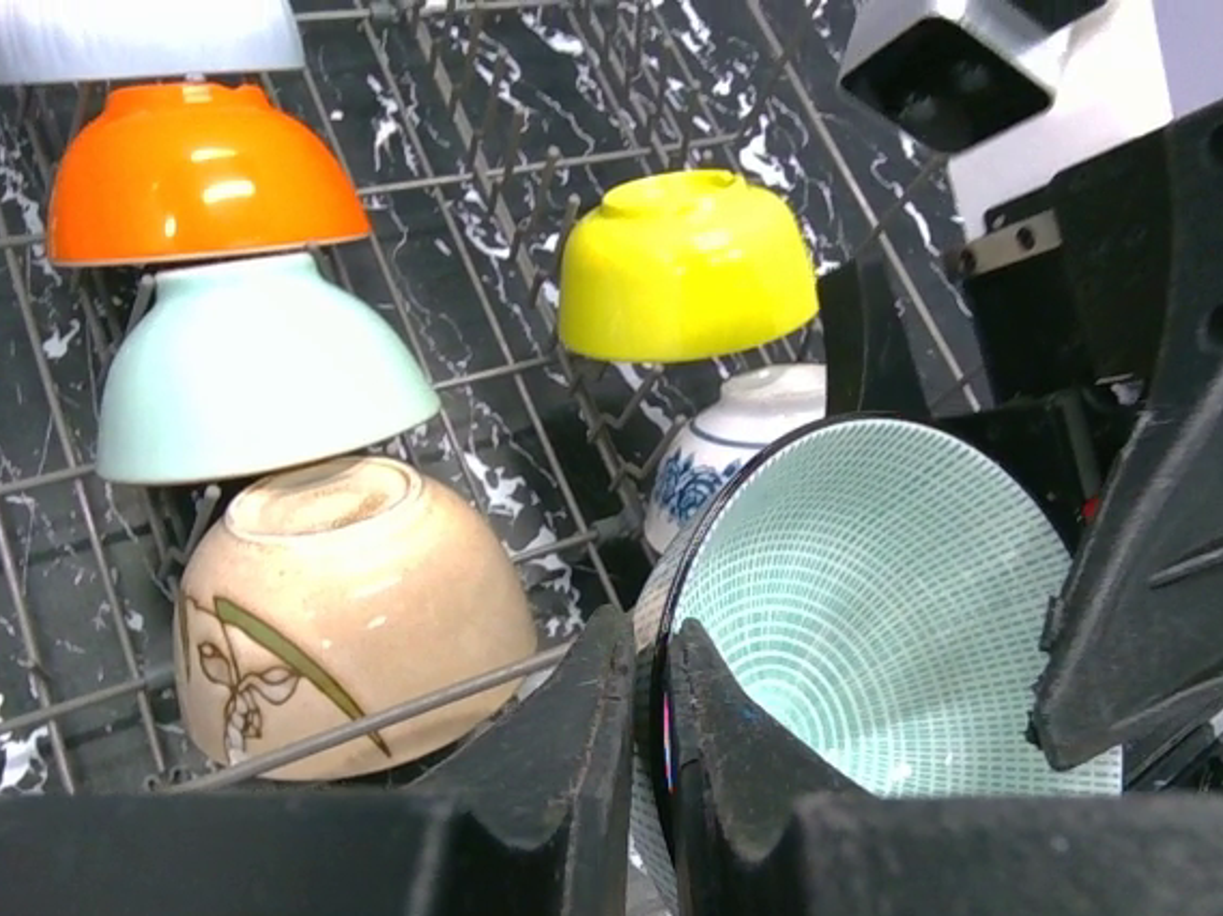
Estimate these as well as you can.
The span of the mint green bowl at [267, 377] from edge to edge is 9.8 cm.
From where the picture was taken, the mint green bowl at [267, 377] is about 29.5 cm away.
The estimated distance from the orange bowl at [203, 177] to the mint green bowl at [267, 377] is 8.3 cm.
